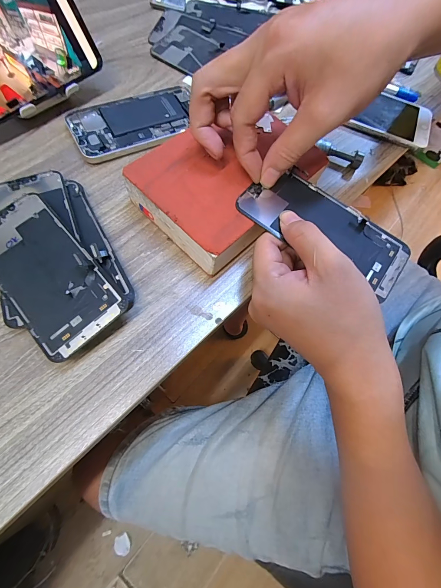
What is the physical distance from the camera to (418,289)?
1.418ft

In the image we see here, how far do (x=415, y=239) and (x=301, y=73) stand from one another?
1.322 metres

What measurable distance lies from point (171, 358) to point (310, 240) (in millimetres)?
139

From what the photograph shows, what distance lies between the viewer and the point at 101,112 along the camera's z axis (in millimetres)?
309

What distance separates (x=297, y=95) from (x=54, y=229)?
21.2 cm

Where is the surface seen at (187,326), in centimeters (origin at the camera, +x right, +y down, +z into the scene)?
(-2.7, 2.7, 23.9)

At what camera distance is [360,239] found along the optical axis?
9.54 inches

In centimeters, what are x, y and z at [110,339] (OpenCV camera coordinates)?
(-8.7, 3.6, 22.8)

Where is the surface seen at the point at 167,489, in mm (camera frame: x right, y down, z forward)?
(-63, 230, 337)

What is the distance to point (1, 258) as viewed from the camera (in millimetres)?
229

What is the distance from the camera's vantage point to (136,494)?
34.1cm

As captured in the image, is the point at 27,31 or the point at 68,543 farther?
the point at 68,543

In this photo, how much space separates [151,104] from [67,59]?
0.087m

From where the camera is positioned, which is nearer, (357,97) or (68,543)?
(357,97)

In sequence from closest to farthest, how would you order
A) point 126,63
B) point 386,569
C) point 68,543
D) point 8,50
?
point 386,569 → point 8,50 → point 126,63 → point 68,543

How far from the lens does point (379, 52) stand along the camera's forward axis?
0.172 m

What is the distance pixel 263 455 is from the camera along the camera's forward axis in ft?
1.118

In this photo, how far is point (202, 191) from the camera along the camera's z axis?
0.807 ft

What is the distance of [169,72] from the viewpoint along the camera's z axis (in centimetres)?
35.6

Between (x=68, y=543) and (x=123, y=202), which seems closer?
(x=123, y=202)

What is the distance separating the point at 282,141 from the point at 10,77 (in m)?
0.264

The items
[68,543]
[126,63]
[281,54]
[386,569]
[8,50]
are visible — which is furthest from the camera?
[68,543]
